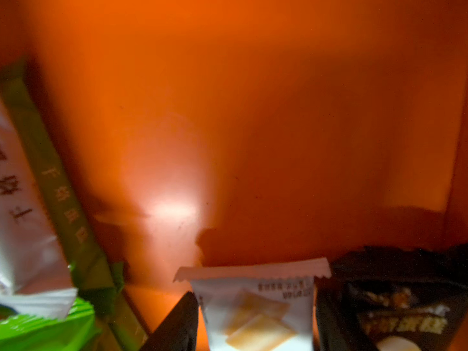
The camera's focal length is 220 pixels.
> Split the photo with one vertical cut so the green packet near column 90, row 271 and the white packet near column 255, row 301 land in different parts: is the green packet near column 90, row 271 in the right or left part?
left
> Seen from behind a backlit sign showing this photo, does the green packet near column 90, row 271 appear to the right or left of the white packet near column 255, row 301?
right
